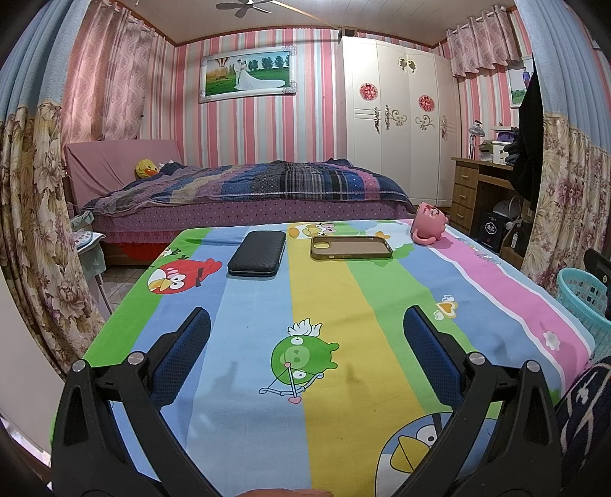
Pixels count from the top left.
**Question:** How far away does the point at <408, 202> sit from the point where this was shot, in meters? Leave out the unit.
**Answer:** 1.173

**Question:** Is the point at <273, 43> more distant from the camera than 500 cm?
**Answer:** nope

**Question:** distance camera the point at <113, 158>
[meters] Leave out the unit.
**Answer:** 1.487

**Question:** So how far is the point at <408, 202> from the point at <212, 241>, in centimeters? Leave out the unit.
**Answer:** 104.6

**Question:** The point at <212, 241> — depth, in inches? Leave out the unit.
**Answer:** 18.7

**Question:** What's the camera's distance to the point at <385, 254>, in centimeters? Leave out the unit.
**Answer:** 40.7

